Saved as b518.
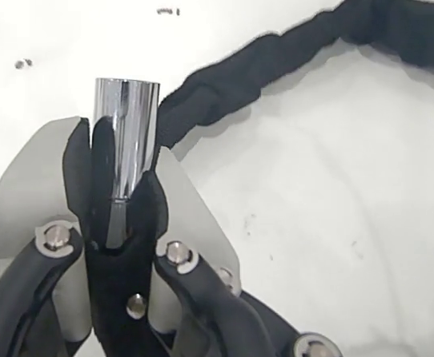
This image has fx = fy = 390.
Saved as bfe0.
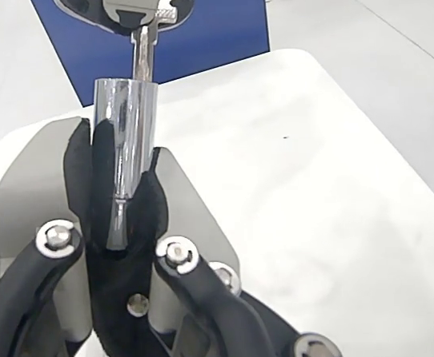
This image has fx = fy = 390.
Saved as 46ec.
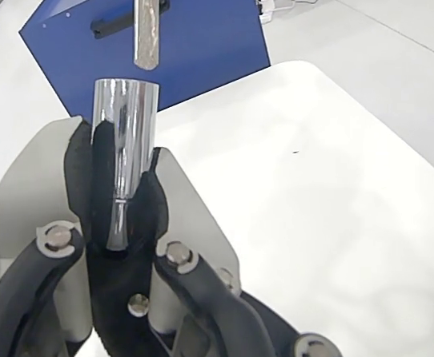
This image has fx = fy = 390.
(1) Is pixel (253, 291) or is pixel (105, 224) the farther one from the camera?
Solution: pixel (253, 291)
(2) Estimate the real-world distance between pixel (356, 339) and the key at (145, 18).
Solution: around 315 mm
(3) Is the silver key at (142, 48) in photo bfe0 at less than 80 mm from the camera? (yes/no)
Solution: no
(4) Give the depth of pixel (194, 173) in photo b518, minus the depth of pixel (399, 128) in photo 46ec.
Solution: -1189 mm
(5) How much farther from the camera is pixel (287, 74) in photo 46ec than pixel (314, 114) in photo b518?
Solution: 472 mm
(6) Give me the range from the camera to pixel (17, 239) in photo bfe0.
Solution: around 81 mm
